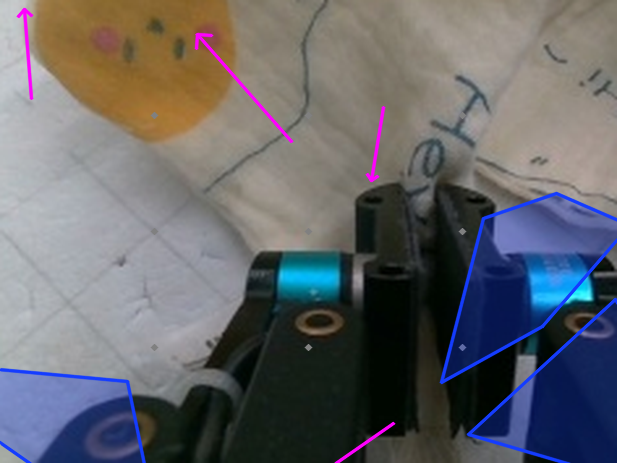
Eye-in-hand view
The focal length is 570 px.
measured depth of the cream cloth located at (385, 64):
0.09 meters
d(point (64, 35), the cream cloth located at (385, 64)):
0.05 meters
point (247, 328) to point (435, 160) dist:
0.04 meters
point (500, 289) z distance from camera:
0.07 meters
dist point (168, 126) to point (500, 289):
0.06 meters
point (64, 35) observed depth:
0.09 meters
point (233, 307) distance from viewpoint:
0.11 meters
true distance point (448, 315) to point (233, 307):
0.04 meters
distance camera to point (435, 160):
0.09 meters
